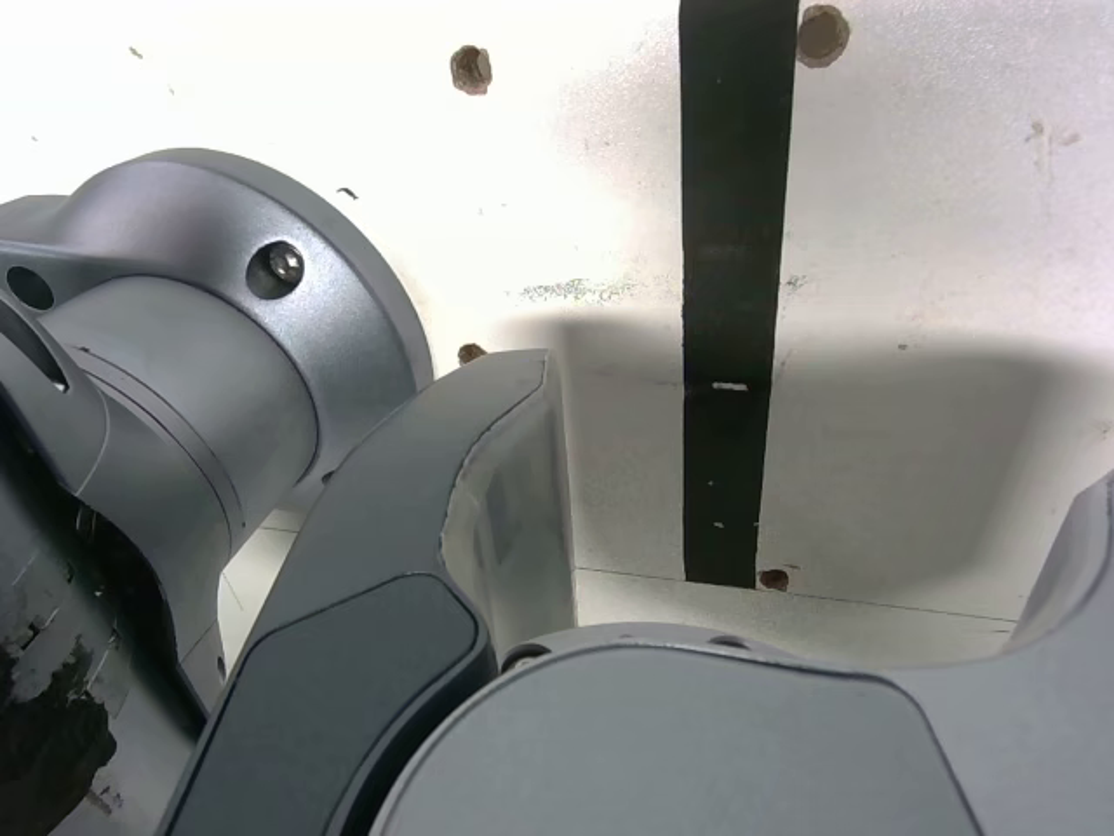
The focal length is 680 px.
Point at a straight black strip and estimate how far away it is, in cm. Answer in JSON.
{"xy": [737, 42], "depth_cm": 11.8}
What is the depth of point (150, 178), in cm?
15.0
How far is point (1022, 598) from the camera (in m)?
0.173
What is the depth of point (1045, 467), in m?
0.150
